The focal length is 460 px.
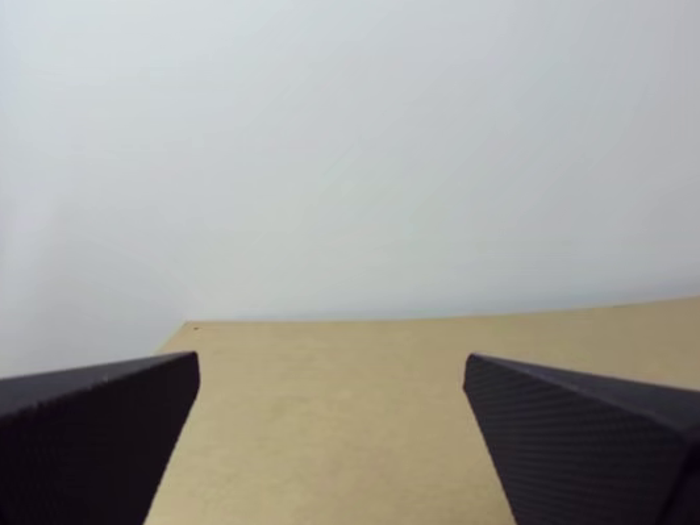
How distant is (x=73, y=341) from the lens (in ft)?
1.940

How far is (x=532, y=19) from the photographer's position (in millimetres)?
492

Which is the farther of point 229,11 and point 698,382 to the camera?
point 229,11

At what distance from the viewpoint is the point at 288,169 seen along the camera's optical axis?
1.762 ft

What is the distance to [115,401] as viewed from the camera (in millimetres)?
67

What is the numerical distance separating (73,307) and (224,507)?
18.48 inches

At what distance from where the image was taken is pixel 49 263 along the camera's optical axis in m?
0.562

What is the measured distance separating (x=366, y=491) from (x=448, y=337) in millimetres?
267

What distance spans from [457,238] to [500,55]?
0.789 feet

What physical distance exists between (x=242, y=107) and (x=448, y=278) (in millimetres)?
333

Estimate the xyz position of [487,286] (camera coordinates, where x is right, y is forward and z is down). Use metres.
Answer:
(0.179, 0.577, 0.032)

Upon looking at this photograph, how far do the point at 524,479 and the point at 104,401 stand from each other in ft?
0.261

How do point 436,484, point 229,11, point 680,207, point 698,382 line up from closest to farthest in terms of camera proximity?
point 436,484
point 698,382
point 229,11
point 680,207

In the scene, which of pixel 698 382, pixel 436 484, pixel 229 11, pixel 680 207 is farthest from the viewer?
pixel 680 207

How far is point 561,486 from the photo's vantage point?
67 mm

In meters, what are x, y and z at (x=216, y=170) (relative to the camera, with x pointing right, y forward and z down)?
(-0.163, 0.535, -0.113)

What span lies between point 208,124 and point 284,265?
0.657ft

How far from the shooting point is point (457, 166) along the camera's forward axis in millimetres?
539

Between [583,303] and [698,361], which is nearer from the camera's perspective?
[698,361]

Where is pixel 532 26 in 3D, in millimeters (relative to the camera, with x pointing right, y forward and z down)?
(237, 495, -300)

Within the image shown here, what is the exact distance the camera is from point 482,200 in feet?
1.804

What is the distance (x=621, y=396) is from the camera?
58 millimetres

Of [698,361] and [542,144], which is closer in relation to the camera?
[698,361]
